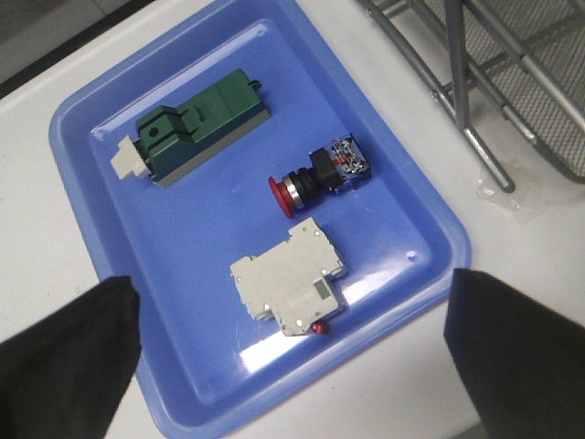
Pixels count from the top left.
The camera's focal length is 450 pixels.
Looking through the camera, point (414, 190) is about 31.6 centimeters away.
Looking through the camera, the blue tray at (82, 128) is about 42.3 centimeters away.
Looking through the camera, the green block at (196, 124) is about 37.1 centimeters away.
Looking through the camera, the button at (317, 176) is about 34.0 centimeters away.
